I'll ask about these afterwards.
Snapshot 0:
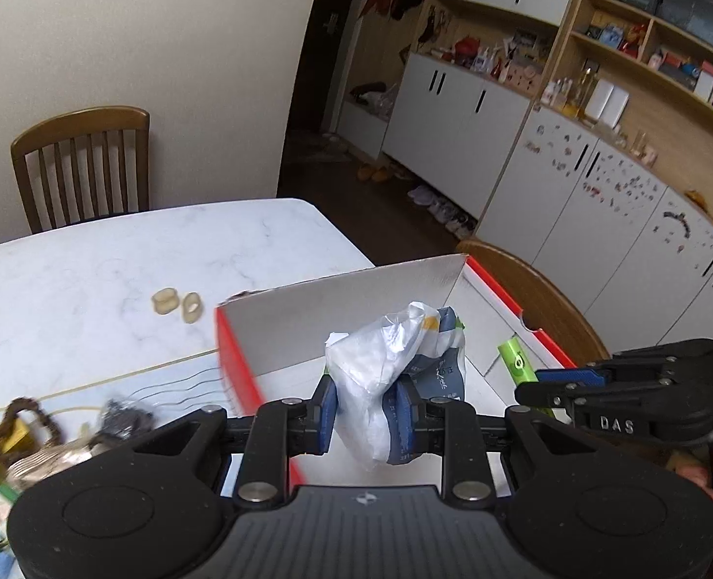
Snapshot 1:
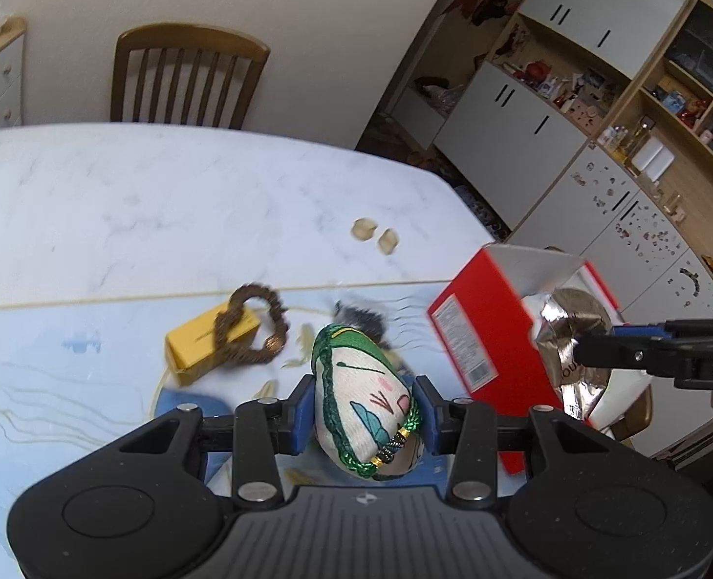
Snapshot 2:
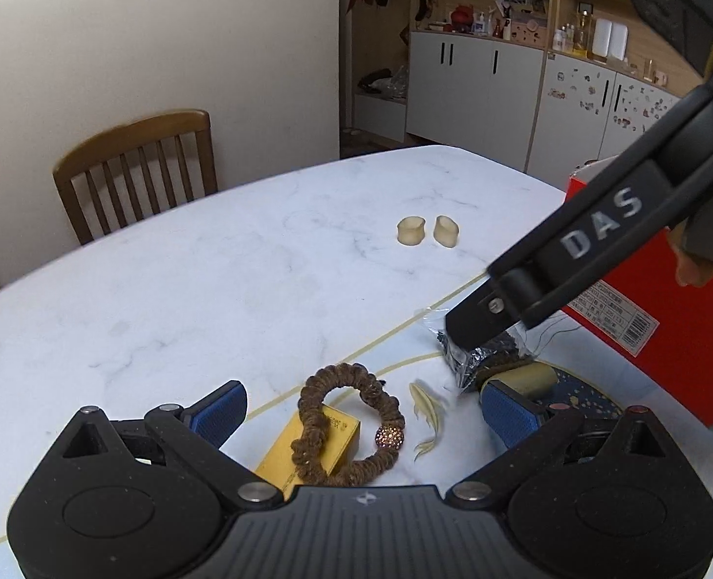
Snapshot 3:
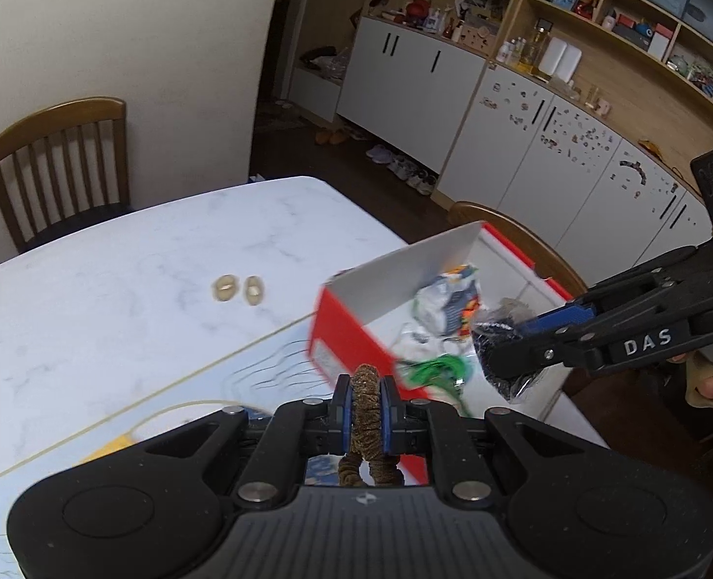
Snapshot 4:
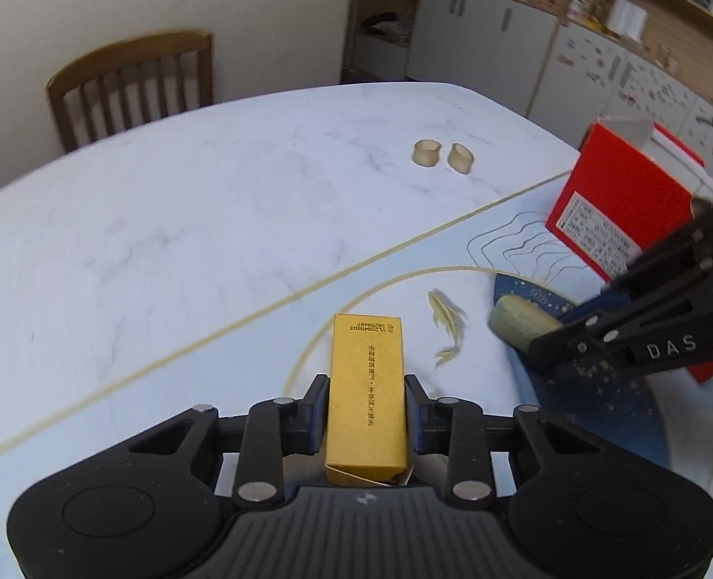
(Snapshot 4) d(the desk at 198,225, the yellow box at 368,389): 175 mm
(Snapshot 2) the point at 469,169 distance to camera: 505 mm
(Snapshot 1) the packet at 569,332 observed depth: 163 mm
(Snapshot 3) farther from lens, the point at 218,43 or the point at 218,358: the point at 218,43
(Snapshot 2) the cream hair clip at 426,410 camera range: 207 mm
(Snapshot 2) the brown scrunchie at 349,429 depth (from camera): 164 mm
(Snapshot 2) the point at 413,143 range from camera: 2612 mm
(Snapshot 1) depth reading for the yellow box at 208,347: 240 mm
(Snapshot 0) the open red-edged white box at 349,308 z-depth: 353 mm
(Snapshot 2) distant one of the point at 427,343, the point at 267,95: the point at 267,95
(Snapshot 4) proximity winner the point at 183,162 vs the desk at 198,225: the desk at 198,225
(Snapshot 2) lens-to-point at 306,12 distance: 923 mm
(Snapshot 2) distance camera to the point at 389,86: 2501 mm
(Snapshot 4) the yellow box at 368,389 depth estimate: 136 mm
